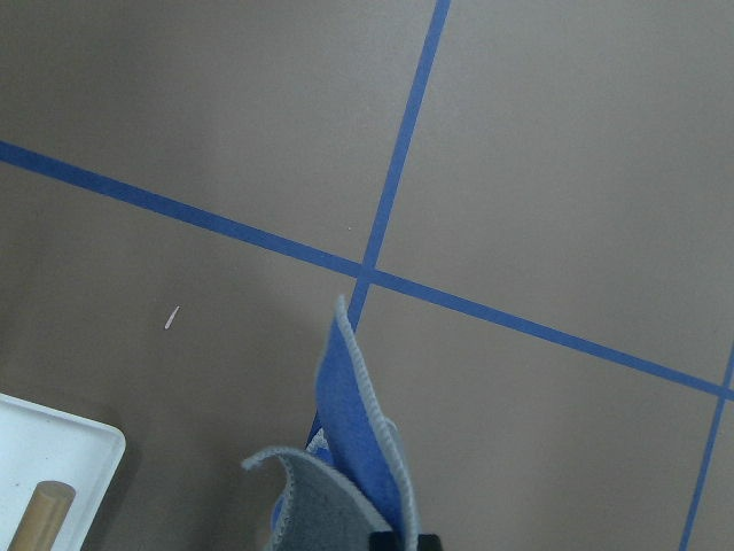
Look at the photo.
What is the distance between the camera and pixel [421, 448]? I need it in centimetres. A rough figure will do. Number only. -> 39
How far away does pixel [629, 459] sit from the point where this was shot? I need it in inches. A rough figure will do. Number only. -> 19
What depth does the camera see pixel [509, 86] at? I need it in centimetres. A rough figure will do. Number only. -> 40
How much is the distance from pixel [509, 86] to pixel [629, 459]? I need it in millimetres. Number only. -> 337
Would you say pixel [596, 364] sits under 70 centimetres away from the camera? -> Yep
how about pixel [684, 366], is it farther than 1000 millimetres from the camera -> Nope
